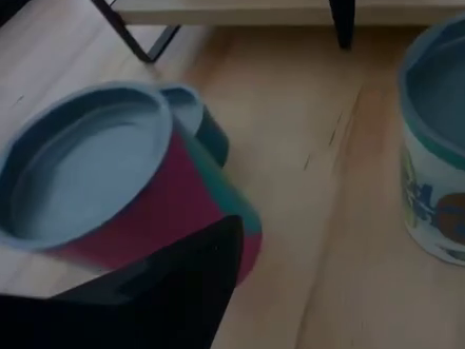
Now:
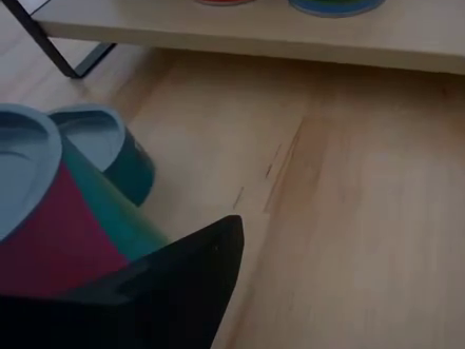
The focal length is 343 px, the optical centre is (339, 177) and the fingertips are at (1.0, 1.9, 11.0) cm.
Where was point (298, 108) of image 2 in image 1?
[355, 78]
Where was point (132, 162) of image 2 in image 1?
[211, 132]
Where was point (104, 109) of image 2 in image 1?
[183, 86]
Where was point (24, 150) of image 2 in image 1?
[138, 120]
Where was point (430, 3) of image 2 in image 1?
out of view
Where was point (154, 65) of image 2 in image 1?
[215, 46]
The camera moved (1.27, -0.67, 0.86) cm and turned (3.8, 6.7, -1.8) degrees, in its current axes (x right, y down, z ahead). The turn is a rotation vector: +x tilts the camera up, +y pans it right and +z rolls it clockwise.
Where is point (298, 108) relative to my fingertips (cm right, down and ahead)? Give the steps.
Match in image 1: (355, 78)
Lens distortion: small
With the camera's turn undone = (355, 78) rotated by (-3.8, -6.7, 1.8) degrees = (318, 102)
Parallax in x = 318 - 298 = 20 px
Pixels from centre = 318 - 339 = -21 px
Depth = (focal length × move right - pixels from centre × move ahead) / parallax = (343 × 1.27 - (-21) × 0.86) / 20 = (435.61 - (-18.06)) / 20 = 453.67 / 20 = 22.7 cm
Right of the camera = (x - centre x) × depth / focal length = (298 - 339) × 22.7 / 343 = -2.7 cm
Down from the camera = (y - centre y) × depth / focal length = (108 - 177) × 22.7 / 343 = -4.6 cm
From the fingertips = (right, down, depth) - fingertips = (-2.7, -4.6, 22.7) - (1.0, 1.9, 11.0) = (-3.7, -6.5, 11.7) cm
Is that point where the fingertips would close? no
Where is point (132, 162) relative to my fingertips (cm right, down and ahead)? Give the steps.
Match in image 1: (211, 132)
Lens distortion: small
With the camera's turn undone = (211, 132) rotated by (-3.8, -6.7, 1.8) degrees = (165, 148)
Parallax in x = 165 - 132 = 33 px
Pixels from centre = 165 - 339 = -174 px
Depth = (focal length × move right - pixels from centre × move ahead) / parallax = (343 × 1.27 - (-174) × 0.86) / 33 = (435.61 - (-149.64)) / 33 = 585.25 / 33 = 17.7 cm
Right of the camera ≈ -10.8 cm
Down from the camera ≈ -0.8 cm
From the fingertips = (right, down, depth) - fingertips = (-10.8, -0.8, 17.7) - (1.0, 1.9, 11.0) = (-11.8, -2.7, 6.7) cm
Is that point where the fingertips would close? no
